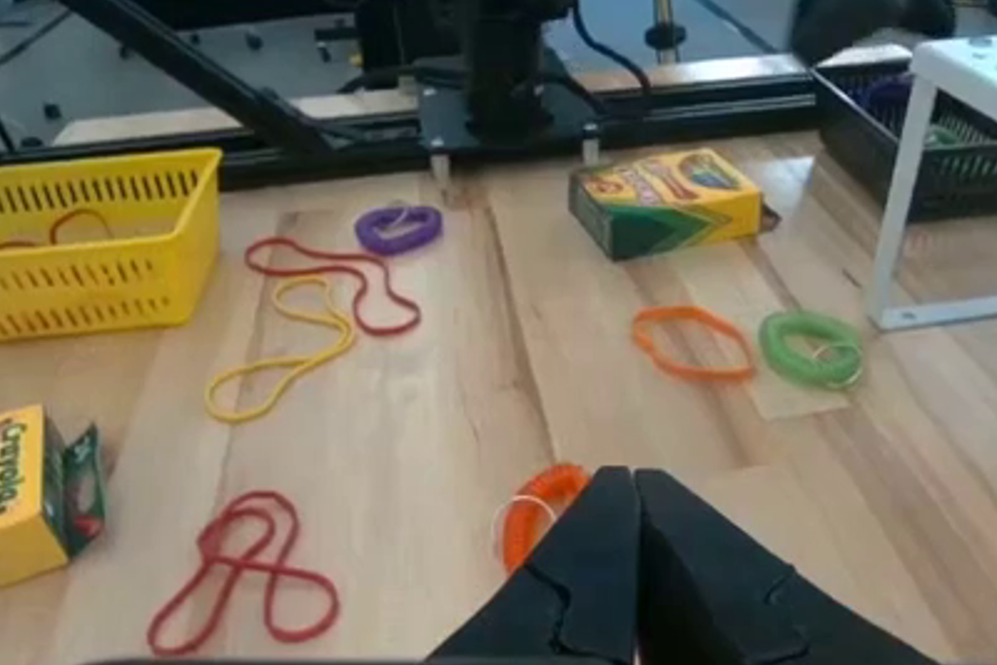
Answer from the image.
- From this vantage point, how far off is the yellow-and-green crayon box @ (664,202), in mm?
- 462 mm
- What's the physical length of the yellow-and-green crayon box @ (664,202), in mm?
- 104 mm
